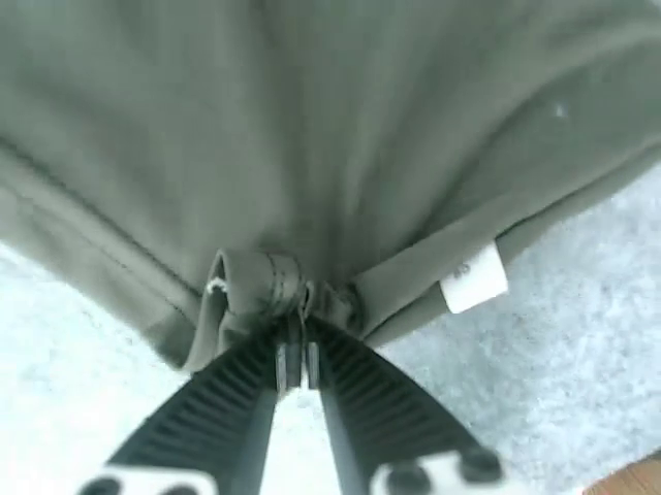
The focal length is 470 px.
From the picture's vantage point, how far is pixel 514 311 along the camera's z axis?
0.193 metres

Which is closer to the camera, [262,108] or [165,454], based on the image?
[165,454]

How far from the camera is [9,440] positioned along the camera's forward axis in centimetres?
20.8

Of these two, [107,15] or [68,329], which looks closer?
[107,15]

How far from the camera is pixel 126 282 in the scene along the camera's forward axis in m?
0.158

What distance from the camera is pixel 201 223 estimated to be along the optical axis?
154 millimetres

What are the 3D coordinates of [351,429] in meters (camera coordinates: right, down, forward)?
(0.004, 0.035, 0.091)

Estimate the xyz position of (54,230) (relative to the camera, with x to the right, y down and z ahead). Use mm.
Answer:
(-87, -6, 148)

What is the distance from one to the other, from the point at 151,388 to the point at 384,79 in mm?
155

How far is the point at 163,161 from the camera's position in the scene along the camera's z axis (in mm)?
145

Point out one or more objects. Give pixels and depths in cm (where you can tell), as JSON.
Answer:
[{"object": "olive shirt", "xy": [342, 133], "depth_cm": 14.6}, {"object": "small white tag", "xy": [473, 282]}]

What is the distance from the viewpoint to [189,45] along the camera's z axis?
131mm

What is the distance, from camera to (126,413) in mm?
204

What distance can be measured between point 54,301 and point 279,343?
0.341 feet

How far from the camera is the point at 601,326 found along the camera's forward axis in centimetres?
19.9

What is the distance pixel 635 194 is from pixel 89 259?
0.192m

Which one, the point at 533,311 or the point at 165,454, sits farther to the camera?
the point at 533,311

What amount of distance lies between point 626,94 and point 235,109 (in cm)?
11.7
